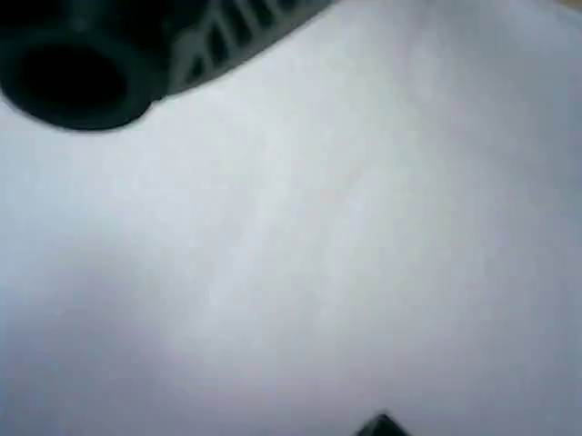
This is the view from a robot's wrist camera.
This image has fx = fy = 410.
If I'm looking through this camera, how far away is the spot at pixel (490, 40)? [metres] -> 0.149
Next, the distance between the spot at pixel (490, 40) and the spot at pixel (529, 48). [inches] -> 0.6
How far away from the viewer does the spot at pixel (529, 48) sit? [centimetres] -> 14.9
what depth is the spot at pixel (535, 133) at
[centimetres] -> 16.4
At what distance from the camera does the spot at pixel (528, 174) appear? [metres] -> 0.173
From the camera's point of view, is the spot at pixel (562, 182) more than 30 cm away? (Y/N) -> N.
